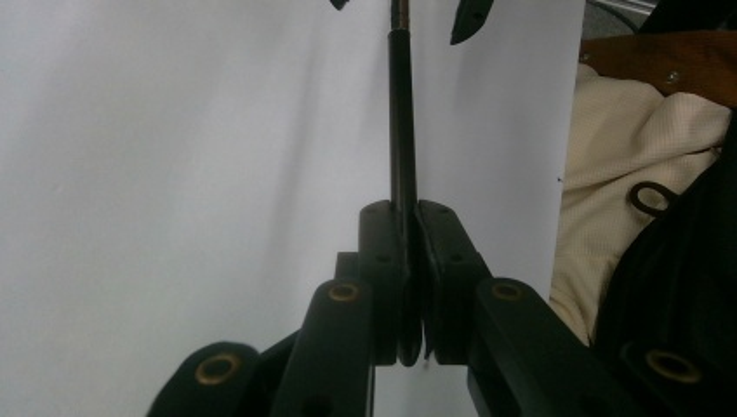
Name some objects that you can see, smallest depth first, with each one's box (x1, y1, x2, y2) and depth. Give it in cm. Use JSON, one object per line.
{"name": "black fabric bag", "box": [593, 111, 737, 381], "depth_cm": 22.0}
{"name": "beige cloth bag", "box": [549, 64, 730, 344], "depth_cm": 27.8}

